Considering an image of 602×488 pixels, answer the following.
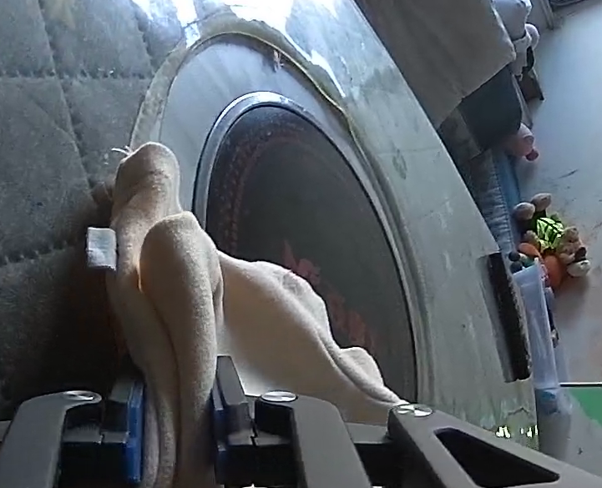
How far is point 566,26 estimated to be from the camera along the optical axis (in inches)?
108.30

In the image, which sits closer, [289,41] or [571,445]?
[289,41]

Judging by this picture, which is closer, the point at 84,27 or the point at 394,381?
the point at 84,27

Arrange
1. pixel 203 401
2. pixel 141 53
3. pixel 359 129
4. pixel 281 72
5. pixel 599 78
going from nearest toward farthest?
pixel 203 401 < pixel 141 53 < pixel 281 72 < pixel 359 129 < pixel 599 78

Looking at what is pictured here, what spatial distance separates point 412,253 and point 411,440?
0.384 m

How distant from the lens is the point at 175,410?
13.0cm

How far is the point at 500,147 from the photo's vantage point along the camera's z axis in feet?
7.693

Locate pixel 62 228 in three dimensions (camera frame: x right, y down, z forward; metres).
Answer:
(-0.069, -0.004, 0.171)

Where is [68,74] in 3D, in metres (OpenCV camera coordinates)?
(-0.075, -0.056, 0.190)

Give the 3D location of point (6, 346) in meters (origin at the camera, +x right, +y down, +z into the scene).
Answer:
(-0.073, 0.027, 0.143)

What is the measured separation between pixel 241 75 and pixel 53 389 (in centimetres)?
20.2

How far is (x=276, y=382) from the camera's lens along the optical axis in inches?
8.19

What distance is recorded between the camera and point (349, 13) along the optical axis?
52.0 centimetres

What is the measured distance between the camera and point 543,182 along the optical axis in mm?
2360

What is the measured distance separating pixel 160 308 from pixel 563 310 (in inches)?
83.38

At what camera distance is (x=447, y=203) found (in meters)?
0.620

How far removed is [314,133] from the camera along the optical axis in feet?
1.212

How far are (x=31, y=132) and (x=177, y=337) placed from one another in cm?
8.0

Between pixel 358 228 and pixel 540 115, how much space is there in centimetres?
245.3

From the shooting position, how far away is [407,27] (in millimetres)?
1847

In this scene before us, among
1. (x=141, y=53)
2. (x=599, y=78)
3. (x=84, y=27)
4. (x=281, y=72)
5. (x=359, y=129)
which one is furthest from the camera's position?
(x=599, y=78)

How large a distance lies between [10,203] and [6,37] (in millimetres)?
56

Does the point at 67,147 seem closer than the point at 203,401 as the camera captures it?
No
